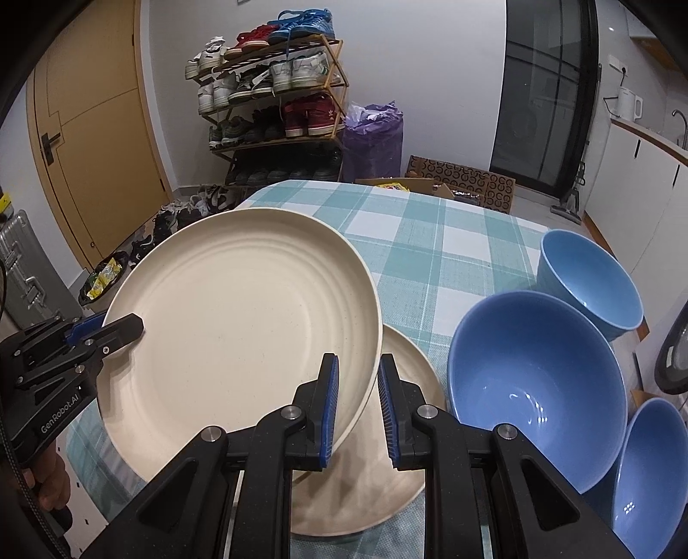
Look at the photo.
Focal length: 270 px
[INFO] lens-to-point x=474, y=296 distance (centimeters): 31
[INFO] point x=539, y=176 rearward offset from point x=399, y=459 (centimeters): 134
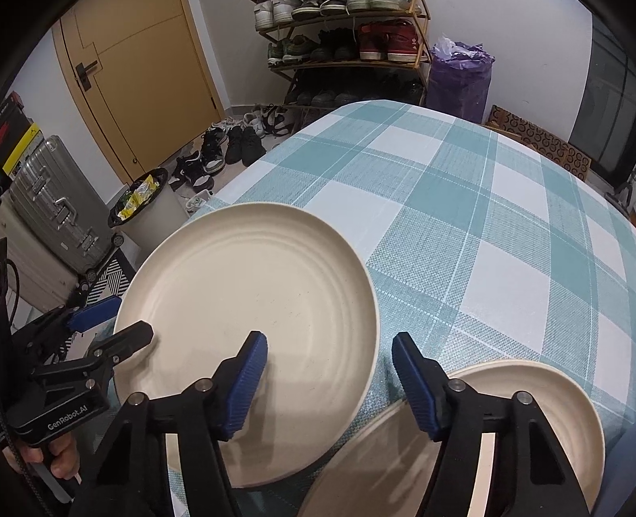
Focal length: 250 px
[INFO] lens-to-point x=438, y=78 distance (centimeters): 53
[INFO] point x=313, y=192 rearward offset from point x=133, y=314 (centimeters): 7
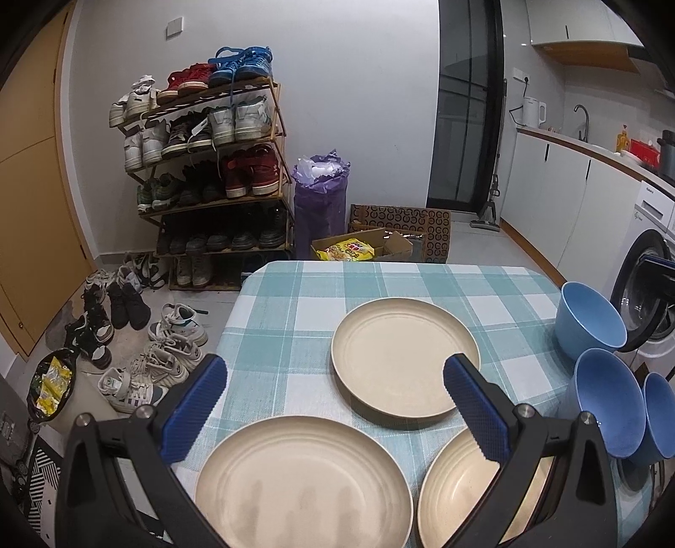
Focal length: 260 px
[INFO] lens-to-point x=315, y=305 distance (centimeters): 41
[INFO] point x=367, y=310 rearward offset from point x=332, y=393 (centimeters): 9
